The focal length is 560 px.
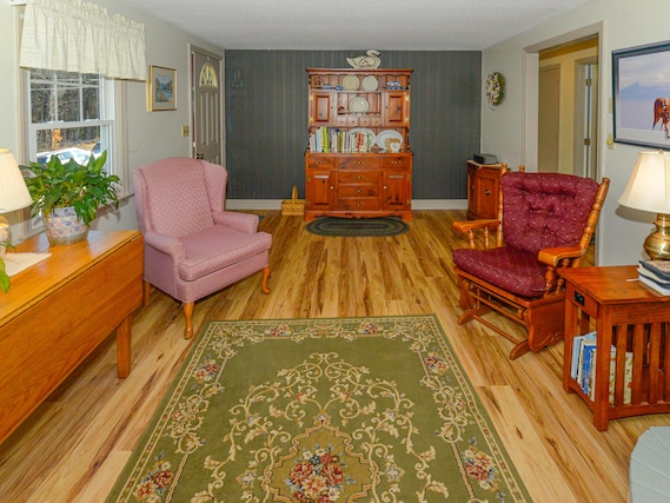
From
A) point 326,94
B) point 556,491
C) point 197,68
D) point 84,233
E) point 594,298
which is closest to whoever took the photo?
point 556,491

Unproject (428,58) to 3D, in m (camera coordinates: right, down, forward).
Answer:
(1.24, -2.56, 7.45)

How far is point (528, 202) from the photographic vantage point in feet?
12.0

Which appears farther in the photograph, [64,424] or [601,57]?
[601,57]

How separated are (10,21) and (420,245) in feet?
13.1

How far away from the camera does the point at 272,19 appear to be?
5.08 m

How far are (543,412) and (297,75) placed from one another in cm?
599

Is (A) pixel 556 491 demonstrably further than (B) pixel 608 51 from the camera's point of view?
No

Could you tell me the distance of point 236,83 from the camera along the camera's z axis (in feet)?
24.6

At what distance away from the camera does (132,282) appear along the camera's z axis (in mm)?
2892

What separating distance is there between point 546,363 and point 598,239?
54.6 inches

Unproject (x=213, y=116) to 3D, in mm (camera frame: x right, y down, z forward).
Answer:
(-1475, -1649, 6912)

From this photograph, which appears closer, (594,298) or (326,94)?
(594,298)

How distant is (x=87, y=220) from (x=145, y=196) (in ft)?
3.50

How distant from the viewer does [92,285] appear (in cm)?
243

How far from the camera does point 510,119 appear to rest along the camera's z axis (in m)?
6.29

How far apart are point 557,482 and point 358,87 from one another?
6.07 metres

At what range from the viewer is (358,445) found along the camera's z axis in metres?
2.28

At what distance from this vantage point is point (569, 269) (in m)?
2.72

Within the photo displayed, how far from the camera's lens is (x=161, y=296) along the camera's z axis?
4.26 metres

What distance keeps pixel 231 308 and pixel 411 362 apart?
149 centimetres

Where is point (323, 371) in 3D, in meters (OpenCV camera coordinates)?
(-0.06, 0.63, 2.95)

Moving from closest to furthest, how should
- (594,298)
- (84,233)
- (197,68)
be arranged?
(594,298) < (84,233) < (197,68)
